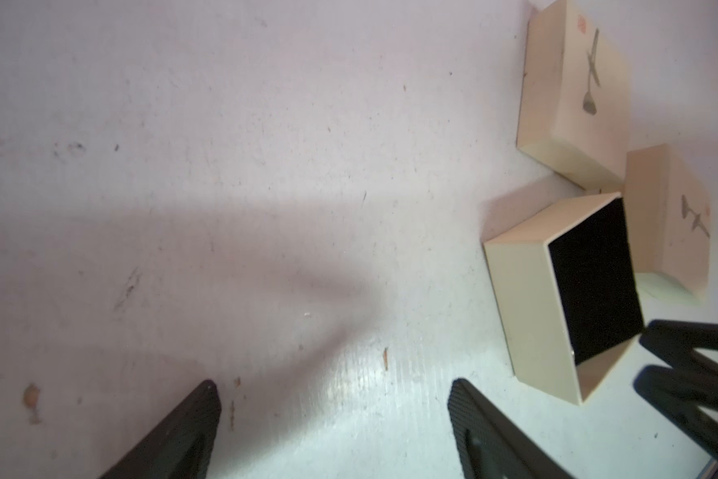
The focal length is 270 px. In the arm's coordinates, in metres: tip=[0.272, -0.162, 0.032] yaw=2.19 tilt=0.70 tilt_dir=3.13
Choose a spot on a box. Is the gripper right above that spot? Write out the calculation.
Box: at (548, 297)
Spot straight below the gripper: (311, 375)
Error right in the image ~ 0.112 m
Error up in the image ~ 0.027 m
Image right, in the arm's axes = (cos(yaw), sin(yaw)) = (cos(2.19), sin(2.19)) = (-0.580, 0.814)
Image up, in the arm's axes = (-sin(yaw), cos(yaw)) = (-0.814, -0.580)
Move = error right * image right + error up * image up = 0.112 * (-0.580, 0.814) + 0.027 * (-0.814, -0.580) = (-0.087, 0.076) m
New position = tip + move = (0.272, -0.162) + (-0.087, 0.076) = (0.185, -0.086) m
Distance to move = sqrt((-0.087)**2 + 0.076**2) = 0.116 m
Lined up (within 0.02 m)? 0.116 >= 0.02, so no
